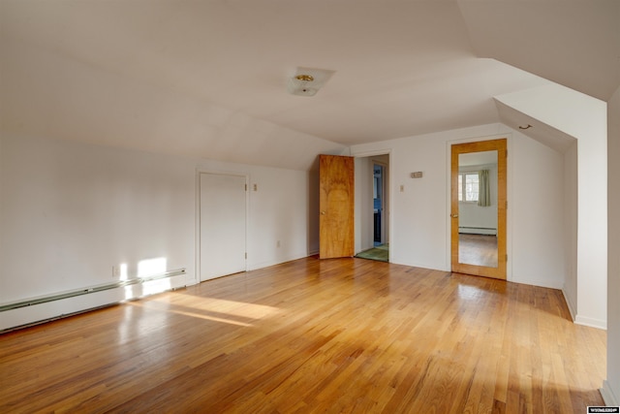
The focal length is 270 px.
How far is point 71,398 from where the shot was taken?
1.65 meters

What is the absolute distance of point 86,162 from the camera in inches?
117

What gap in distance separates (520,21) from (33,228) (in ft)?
13.5

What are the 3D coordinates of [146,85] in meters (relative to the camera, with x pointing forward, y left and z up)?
(2.68, 1.61, 1.19)

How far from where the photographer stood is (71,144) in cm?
286

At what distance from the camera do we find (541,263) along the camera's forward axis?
3.73 metres

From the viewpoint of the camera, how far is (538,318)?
2742 millimetres

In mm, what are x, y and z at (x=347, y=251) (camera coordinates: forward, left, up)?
(5746, -790, -944)

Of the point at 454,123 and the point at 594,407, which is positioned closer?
the point at 594,407

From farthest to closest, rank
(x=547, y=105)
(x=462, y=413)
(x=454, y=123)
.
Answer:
1. (x=454, y=123)
2. (x=547, y=105)
3. (x=462, y=413)

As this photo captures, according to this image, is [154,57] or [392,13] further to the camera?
[154,57]

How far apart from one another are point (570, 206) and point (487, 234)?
1196 millimetres

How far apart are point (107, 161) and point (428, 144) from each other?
4.69 metres

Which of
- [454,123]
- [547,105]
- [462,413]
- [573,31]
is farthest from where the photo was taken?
[454,123]

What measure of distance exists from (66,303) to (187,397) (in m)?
2.09

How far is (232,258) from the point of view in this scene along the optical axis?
4531mm

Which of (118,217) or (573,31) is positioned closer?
(573,31)

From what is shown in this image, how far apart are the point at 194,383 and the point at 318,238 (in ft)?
15.2

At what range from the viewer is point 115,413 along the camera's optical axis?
5.03 feet

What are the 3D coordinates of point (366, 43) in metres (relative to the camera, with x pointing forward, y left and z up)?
(1.95, -0.41, 1.18)

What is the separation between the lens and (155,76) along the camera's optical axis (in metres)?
2.47

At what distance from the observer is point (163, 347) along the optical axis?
2232mm

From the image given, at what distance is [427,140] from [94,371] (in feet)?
16.7
